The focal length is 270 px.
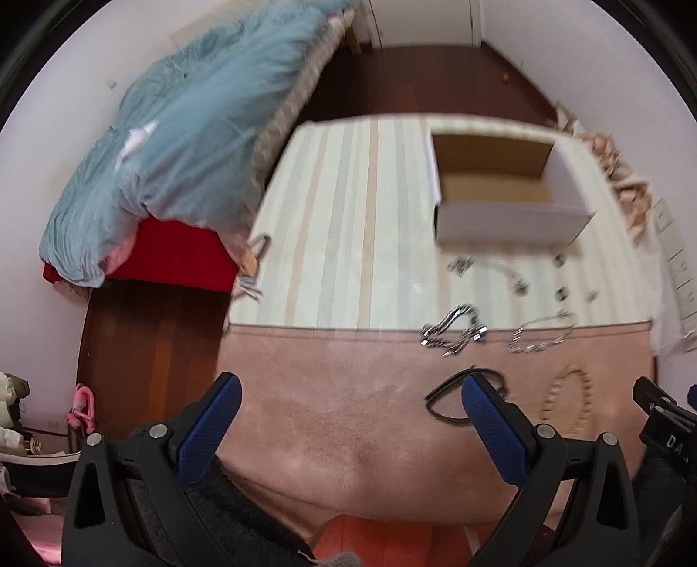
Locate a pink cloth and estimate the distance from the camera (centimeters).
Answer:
[331,393], 25.9 centimeters

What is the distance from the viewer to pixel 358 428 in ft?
0.79

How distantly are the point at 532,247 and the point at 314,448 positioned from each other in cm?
33.1

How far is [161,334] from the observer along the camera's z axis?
36.08 inches

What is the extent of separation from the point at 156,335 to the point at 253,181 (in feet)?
2.95

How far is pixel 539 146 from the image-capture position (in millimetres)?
239

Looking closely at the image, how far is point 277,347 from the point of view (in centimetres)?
29.1

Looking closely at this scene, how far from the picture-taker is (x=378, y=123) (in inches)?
15.43

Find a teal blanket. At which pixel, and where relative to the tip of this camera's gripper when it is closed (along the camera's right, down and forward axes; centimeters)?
(174, 144), offset (-27.7, -27.4, 17.3)

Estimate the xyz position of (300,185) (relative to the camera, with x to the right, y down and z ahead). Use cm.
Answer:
(-7.5, -16.7, 37.4)

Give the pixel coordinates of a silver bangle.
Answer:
(520, 288)

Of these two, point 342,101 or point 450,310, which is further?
point 342,101

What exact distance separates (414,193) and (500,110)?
124.2cm

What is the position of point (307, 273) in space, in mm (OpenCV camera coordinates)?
(-51, -27, 316)

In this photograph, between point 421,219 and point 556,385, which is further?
point 421,219

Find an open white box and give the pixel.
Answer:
(510,192)

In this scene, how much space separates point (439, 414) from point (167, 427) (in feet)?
0.75

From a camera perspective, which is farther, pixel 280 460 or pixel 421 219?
pixel 421 219

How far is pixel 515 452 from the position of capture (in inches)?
2.47

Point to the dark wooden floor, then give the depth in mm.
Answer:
(144, 340), 935 mm

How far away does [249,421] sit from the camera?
0.27m

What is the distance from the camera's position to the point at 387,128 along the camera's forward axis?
15.02 inches
